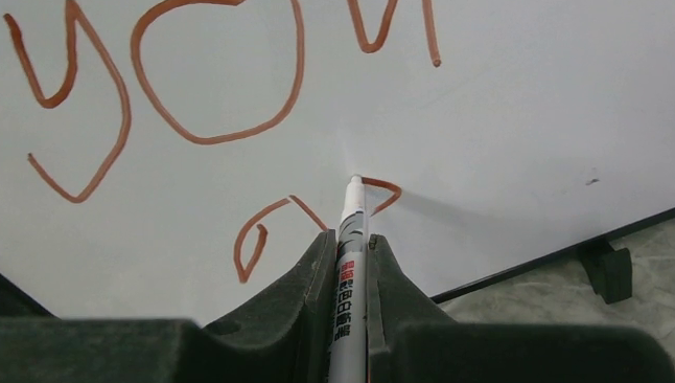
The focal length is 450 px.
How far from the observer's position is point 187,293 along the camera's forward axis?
0.221 m

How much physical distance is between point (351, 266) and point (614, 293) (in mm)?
156

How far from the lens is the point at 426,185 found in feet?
0.610

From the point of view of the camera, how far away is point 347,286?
0.119 metres

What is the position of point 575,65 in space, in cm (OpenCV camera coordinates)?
(8.7, -4.6, 15.8)

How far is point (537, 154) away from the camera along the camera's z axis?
0.582 ft

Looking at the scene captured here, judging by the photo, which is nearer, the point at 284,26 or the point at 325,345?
the point at 325,345

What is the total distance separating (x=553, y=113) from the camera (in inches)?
6.60

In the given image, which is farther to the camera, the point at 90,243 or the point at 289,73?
the point at 90,243

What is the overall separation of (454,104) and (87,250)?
0.170 metres

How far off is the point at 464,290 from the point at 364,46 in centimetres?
13.4

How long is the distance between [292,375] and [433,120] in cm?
12.7

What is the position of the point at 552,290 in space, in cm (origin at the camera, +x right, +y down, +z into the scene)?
(11.7, 5.4, 23.9)

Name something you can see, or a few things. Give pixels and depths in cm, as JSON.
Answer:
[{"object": "white marker", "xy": [353, 207], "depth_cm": 15.9}]

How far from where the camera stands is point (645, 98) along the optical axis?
165 millimetres

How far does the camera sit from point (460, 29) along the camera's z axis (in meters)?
0.156

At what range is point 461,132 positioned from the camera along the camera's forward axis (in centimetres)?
17.2
